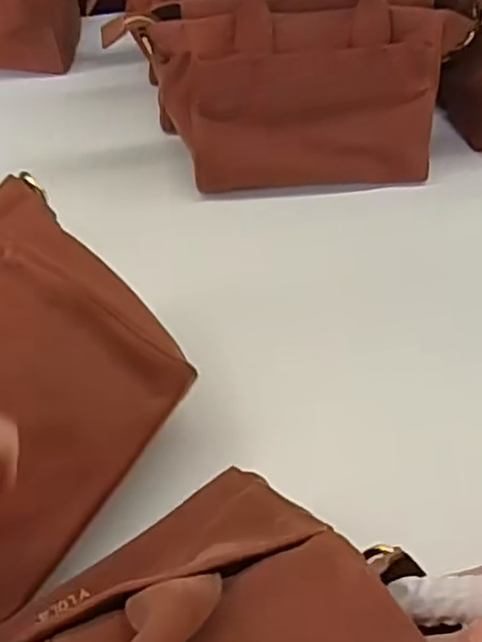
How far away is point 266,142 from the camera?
64.1cm

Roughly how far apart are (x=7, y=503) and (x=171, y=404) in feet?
0.362

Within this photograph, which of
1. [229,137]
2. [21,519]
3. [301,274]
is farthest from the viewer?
[229,137]

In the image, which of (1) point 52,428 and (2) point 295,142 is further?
(2) point 295,142

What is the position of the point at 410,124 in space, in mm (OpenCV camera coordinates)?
(163, -190, 648)

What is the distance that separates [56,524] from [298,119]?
427mm

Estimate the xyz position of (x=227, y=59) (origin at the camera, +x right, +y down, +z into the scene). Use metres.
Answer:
(-0.013, -0.240, 0.608)

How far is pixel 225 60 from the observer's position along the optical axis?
1.995ft

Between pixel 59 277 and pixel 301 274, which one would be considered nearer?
pixel 59 277

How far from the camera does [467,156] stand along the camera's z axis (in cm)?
73.3

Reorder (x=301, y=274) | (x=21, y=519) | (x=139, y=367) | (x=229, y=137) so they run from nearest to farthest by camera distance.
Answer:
1. (x=21, y=519)
2. (x=139, y=367)
3. (x=301, y=274)
4. (x=229, y=137)

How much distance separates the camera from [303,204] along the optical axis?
0.685 meters

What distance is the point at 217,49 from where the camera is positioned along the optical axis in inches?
23.81

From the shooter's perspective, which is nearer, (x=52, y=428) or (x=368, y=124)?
(x=52, y=428)

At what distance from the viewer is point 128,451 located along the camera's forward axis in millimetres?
402

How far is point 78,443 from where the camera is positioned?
0.394m

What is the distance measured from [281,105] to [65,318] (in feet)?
1.073

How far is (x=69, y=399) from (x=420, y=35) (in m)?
0.457

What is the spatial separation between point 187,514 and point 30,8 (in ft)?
2.260

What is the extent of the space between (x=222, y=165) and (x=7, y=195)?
0.893ft

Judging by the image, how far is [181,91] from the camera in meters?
0.622

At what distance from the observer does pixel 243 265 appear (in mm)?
586

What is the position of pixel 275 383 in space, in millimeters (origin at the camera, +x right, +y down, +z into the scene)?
(27, 49, 527)
